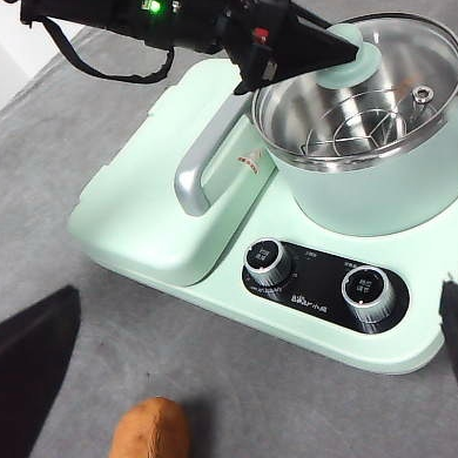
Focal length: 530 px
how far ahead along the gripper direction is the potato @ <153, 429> Approximately 17.8 cm
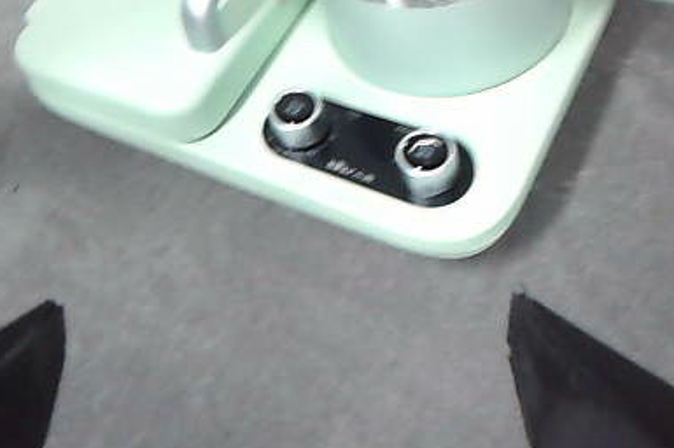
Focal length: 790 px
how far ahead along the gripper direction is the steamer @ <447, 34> Approximately 31.8 cm
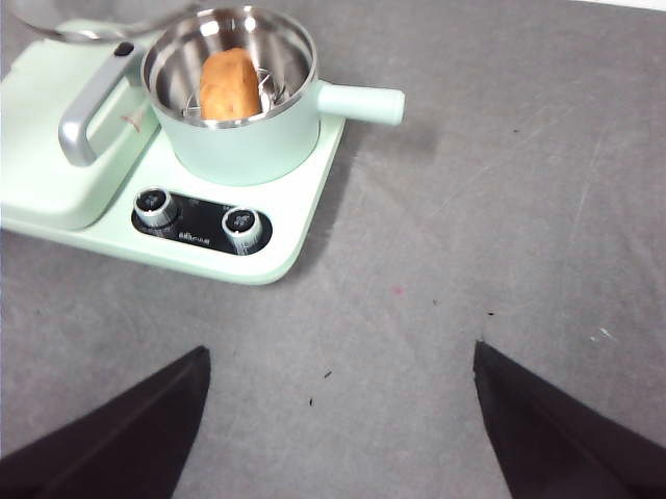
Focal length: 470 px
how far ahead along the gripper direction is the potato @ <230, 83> Approximately 33.4 cm
